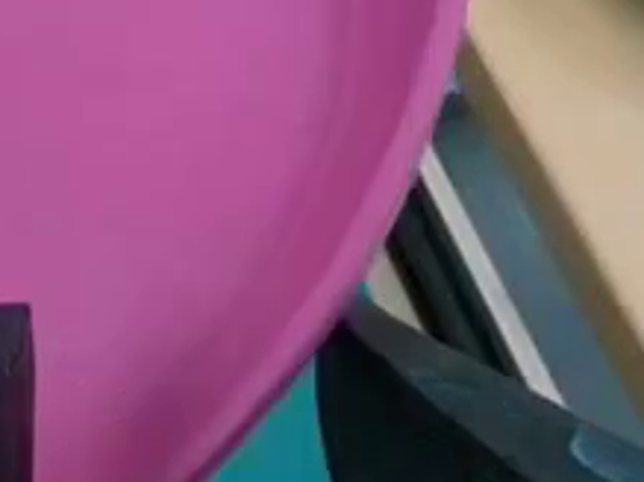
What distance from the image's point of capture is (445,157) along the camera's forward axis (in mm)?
455

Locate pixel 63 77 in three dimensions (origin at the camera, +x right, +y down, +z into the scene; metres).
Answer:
(-0.043, -0.028, 0.156)

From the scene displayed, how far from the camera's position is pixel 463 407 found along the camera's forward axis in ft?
0.271

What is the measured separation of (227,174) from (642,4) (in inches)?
17.86

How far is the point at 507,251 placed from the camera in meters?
0.448

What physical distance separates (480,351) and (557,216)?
0.331 feet

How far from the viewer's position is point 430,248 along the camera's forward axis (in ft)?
1.372

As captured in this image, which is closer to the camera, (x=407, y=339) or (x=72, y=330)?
(x=407, y=339)

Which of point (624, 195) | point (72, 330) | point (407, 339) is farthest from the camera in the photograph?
point (624, 195)

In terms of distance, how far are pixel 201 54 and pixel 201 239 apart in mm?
31

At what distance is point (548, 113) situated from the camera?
49.2 centimetres

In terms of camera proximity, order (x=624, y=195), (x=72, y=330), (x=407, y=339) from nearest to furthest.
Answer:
(x=407, y=339) → (x=72, y=330) → (x=624, y=195)

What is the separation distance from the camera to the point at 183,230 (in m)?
0.138

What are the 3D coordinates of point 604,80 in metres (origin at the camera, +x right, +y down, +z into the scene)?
(0.133, -0.079, 0.513)

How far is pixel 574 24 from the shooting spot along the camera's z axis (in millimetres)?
521

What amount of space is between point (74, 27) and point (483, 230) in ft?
1.003

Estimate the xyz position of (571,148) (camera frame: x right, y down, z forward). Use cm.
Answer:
(11.2, -4.4, 48.8)

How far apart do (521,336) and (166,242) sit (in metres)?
0.306

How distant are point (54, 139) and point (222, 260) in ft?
0.133

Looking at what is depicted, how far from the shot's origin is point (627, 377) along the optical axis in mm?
452

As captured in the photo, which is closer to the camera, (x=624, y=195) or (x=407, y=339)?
(x=407, y=339)

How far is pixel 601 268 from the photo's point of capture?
467 millimetres
